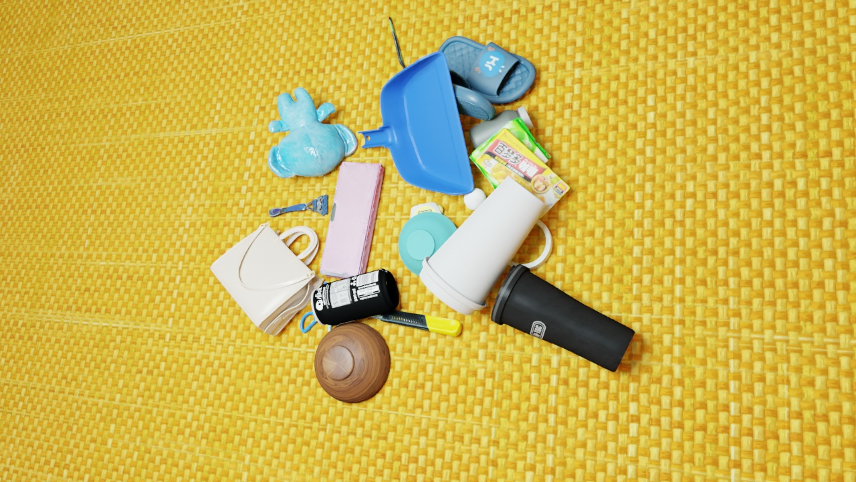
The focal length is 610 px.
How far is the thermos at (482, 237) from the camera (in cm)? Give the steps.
Edge pixels: (539, 198), (439, 300)
Physical size parallel to the image plane ≈ 23.7 cm
Apparent size = √((539 - 439)² + (300 - 198)²) = 143 px
Depth = focal length × physical size / apparent size = 610 × 23.7 / 143 = 101.1 cm
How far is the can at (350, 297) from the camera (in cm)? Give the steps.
Edge pixels: (312, 309), (398, 289)
Physical size parallel to the image plane ≈ 16.2 cm
Apparent size = √((398 - 312)² + (309 - 289)²) = 88 px
Depth = focal length × physical size / apparent size = 610 × 16.2 / 88 = 112.3 cm
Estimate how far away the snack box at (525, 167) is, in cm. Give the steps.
Edge pixels: (483, 143), (552, 207)
Physical size parallel to the image plane ≈ 16.1 cm
Apparent size = √((552 - 483)² + (207 - 143)²) = 94 px
Depth = focal length × physical size / apparent size = 610 × 16.1 / 94 = 104.5 cm
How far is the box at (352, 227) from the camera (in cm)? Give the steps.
Edge pixels: (364, 162), (340, 278)
Physical size parallel to the image plane ≈ 22.9 cm
Apparent size = √((364 - 340)² + (278 - 162)²) = 118 px
Depth = focal length × physical size / apparent size = 610 × 22.9 / 118 = 118.4 cm
